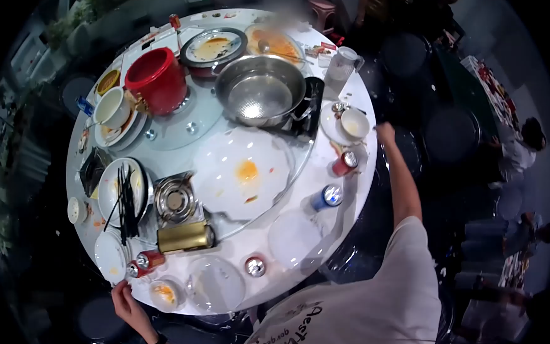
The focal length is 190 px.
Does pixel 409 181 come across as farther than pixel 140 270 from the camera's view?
No

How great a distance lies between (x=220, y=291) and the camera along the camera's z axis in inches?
21.43

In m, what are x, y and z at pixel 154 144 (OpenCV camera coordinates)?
(-0.514, -0.122, 0.701)

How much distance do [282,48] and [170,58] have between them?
546 millimetres

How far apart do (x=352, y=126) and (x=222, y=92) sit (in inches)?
19.88

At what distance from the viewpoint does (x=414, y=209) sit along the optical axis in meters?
0.328

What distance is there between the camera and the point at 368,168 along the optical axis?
0.698 metres

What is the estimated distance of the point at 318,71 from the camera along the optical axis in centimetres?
83.4

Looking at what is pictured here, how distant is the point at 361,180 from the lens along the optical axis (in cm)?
68.3

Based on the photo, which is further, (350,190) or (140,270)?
(350,190)

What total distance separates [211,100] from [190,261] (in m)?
0.637

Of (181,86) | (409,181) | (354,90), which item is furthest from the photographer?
(354,90)

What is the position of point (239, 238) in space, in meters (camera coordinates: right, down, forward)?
(-0.120, 0.222, 0.615)

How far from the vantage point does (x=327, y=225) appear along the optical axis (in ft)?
2.085

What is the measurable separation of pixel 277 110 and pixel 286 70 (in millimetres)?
147

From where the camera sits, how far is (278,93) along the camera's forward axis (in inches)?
24.65

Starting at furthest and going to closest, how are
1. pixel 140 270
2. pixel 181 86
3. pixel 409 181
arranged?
1. pixel 181 86
2. pixel 140 270
3. pixel 409 181

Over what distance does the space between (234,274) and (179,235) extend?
221 mm

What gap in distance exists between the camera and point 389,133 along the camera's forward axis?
0.498 m

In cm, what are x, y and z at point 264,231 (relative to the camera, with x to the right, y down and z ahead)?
(-3.4, 19.9, 62.0)

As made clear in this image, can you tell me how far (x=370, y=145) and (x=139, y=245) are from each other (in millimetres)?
1034

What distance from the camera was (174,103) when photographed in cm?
71.3

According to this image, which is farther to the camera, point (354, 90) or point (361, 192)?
point (354, 90)
